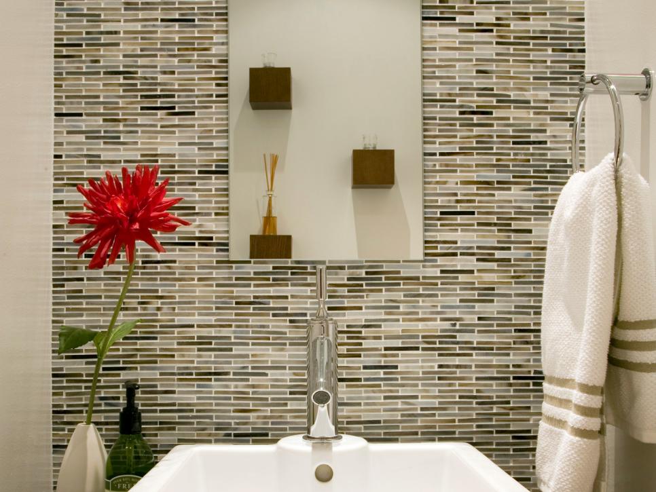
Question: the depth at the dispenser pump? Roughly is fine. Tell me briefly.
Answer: The camera is separated from the dispenser pump by 4 feet.

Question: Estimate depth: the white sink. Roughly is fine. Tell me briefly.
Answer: The estimated depth of the white sink from the camera is 4 feet.

